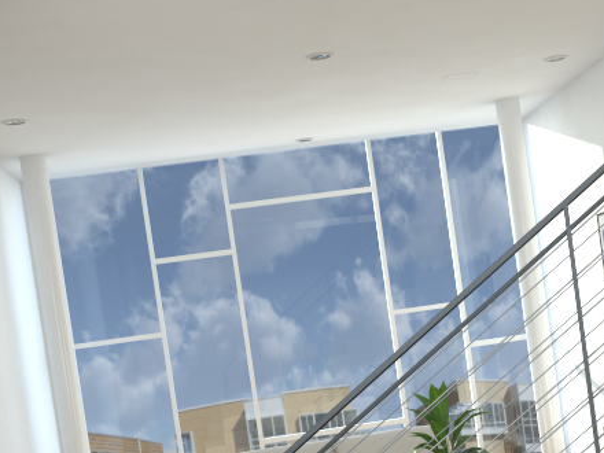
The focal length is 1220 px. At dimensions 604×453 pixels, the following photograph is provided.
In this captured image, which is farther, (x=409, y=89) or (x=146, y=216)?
(x=146, y=216)

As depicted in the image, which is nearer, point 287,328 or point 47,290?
point 47,290

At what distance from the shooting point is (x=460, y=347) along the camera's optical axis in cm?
838

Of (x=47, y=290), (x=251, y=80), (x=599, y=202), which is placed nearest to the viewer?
(x=599, y=202)

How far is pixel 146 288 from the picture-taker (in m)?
8.29

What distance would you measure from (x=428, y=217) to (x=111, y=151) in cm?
225

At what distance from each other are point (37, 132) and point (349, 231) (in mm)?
2530

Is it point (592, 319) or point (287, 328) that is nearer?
point (592, 319)

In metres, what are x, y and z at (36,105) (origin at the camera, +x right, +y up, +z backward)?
(-1.24, 0.56, -5.94)

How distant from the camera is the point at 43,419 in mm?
7622

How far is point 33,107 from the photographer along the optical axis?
5987 millimetres

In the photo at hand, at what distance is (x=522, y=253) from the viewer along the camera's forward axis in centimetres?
740

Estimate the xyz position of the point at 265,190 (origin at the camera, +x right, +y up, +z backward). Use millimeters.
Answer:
(-243, 240, -8399)

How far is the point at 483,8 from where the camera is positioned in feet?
17.0

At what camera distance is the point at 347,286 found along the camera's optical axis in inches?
330

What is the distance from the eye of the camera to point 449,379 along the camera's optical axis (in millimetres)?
8355

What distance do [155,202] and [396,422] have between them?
2.21 meters

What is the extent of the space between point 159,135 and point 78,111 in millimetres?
1001

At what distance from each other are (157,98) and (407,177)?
2745 mm

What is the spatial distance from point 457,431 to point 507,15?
181 cm

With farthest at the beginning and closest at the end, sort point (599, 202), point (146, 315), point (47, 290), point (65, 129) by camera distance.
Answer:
point (146, 315) > point (47, 290) > point (65, 129) > point (599, 202)

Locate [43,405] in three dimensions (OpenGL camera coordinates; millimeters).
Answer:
(-1628, -1130, -7706)

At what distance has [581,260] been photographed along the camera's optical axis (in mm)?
7415
